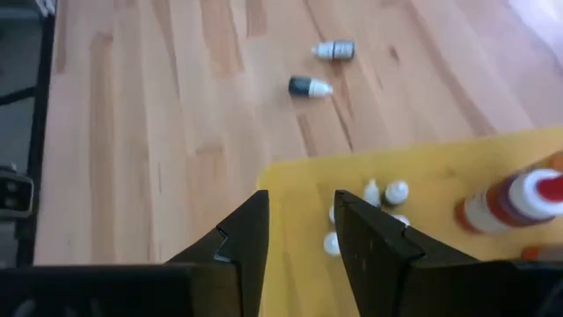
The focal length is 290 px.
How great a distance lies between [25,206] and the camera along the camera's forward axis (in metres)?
0.313

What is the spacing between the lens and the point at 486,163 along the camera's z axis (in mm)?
271

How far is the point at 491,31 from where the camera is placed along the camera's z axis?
1.047ft

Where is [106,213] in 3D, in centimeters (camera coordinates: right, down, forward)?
(-19.2, 6.3, 31.5)

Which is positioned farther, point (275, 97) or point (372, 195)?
point (275, 97)

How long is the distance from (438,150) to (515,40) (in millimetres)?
160

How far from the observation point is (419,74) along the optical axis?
12.40 inches

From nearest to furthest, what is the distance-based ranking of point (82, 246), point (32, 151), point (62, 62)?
point (82, 246) → point (32, 151) → point (62, 62)

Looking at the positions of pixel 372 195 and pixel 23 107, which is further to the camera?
pixel 23 107

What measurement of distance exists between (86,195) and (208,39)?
0.244 metres

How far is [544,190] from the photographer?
6.50 inches

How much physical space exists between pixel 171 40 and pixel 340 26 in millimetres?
227

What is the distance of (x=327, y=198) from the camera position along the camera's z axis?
11.16 inches

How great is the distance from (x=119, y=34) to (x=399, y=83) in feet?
1.279

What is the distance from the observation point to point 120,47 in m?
0.402

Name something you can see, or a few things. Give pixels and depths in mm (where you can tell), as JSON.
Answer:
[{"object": "white cap", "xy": [313, 86], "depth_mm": 312}, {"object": "dark band", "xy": [333, 50]}]

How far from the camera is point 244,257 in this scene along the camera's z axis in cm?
6.2

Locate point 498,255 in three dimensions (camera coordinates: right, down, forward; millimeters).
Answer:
(188, 85, 244)
